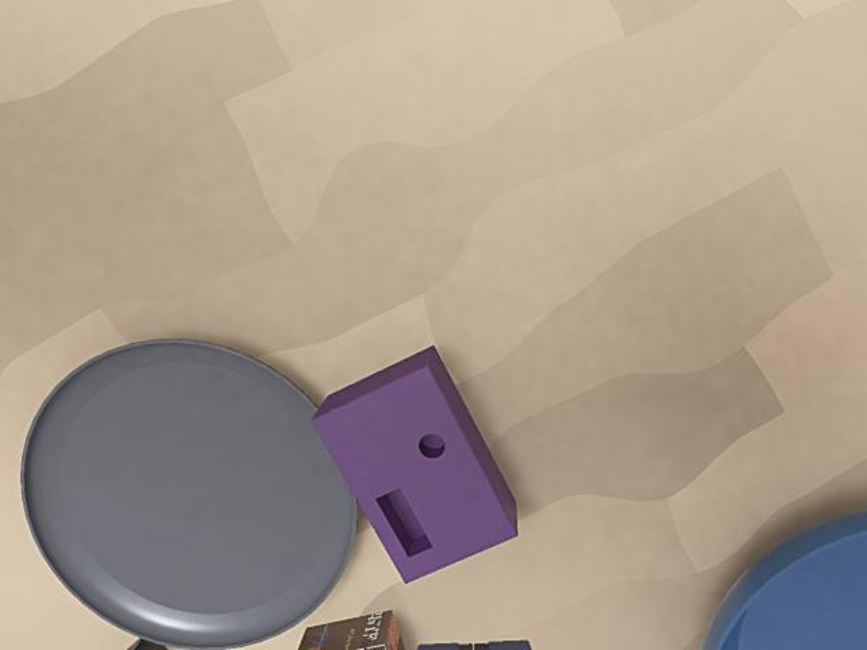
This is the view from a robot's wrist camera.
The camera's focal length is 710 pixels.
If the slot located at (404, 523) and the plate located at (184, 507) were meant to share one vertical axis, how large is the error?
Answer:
~4 inches
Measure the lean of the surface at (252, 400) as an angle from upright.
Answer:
~90°
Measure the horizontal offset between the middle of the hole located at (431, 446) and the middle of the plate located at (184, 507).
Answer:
~5 inches
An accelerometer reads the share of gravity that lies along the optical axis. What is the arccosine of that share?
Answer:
~14°
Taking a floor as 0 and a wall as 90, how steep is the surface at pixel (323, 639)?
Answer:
~90°
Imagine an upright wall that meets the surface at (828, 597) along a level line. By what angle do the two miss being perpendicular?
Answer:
~0°
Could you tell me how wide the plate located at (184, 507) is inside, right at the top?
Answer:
~6 inches
